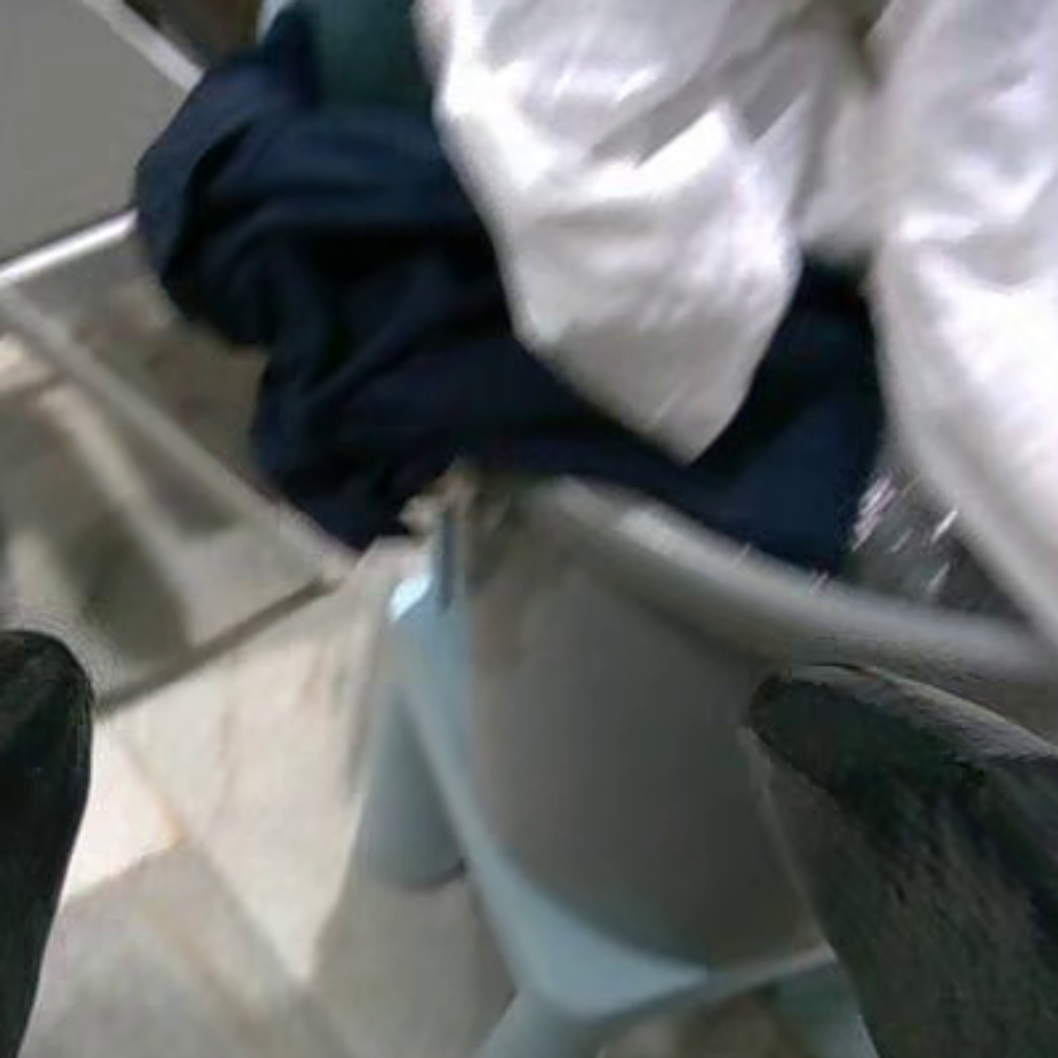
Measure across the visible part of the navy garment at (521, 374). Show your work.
Physical size ≈ 25.7 cm
Endpoints: (137, 187), (848, 534)
Size in pixels = √((848 - 137)² + (534 - 187)²) = 791 px
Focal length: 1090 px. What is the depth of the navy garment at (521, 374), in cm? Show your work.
Distance from the camera = focal length × physical size / size in pixels = 1090 × 25.7 / 791 = 35.4 cm
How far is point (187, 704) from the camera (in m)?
1.015
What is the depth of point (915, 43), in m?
0.289
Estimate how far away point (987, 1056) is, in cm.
7.1
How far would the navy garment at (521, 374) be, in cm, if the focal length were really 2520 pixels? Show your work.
Distance from the camera = focal length × physical size / size in pixels = 2520 × 25.7 / 791 = 81.9 cm
